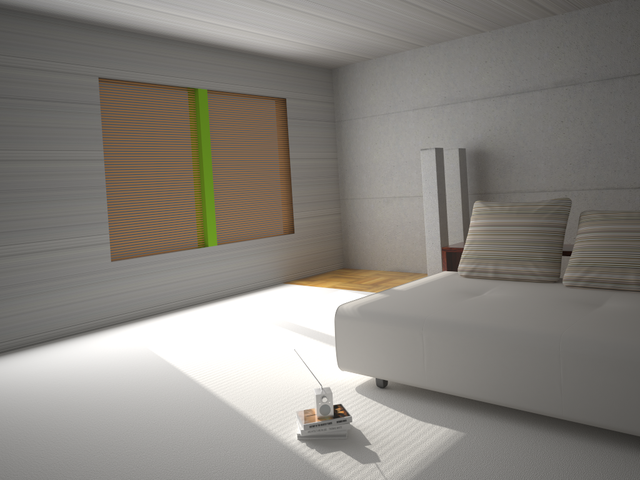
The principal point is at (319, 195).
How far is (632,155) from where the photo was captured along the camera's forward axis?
6.01 meters

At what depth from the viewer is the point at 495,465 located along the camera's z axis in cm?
254

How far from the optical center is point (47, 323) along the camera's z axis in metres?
5.28

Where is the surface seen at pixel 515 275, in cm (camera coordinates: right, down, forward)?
(147, 60, 415)

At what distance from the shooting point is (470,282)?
13.9ft

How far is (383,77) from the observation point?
806 centimetres

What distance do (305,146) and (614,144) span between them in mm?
4019

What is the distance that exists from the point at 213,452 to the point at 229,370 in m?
1.27

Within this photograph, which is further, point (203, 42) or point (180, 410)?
point (203, 42)

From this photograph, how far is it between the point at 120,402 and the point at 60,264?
228cm

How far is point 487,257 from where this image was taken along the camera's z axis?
169 inches

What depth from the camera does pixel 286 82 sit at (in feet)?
25.9

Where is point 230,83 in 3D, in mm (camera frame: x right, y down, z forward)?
(-1152, -1443, 7096)

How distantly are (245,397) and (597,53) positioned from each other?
209 inches

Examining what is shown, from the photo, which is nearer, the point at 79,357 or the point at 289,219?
the point at 79,357

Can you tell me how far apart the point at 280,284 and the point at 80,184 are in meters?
3.09

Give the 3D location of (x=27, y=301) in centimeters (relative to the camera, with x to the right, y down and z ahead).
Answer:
(-273, 99, 515)

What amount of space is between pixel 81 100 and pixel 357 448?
445 cm

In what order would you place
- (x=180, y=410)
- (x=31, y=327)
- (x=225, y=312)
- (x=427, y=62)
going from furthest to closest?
1. (x=427, y=62)
2. (x=225, y=312)
3. (x=31, y=327)
4. (x=180, y=410)

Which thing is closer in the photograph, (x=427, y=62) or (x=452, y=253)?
(x=452, y=253)

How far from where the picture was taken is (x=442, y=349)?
10.4ft

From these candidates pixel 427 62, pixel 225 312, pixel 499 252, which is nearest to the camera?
pixel 499 252

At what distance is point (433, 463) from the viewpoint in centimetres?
259
